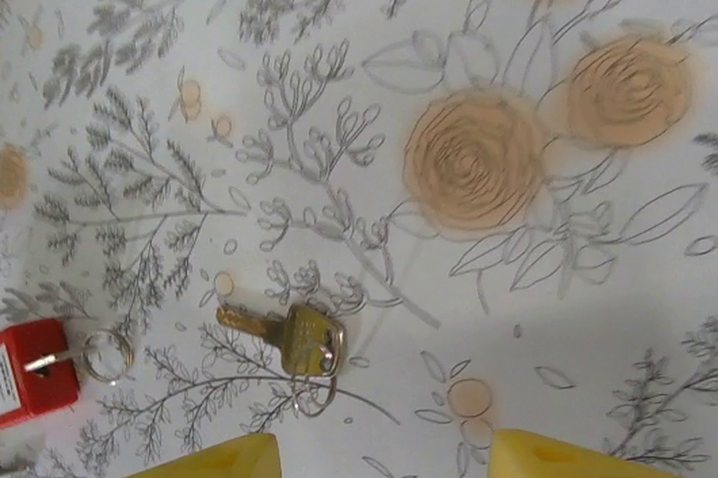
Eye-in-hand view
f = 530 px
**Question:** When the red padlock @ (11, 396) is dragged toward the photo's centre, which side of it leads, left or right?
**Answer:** right

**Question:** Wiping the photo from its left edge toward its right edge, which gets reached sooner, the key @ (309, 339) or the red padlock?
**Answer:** the red padlock

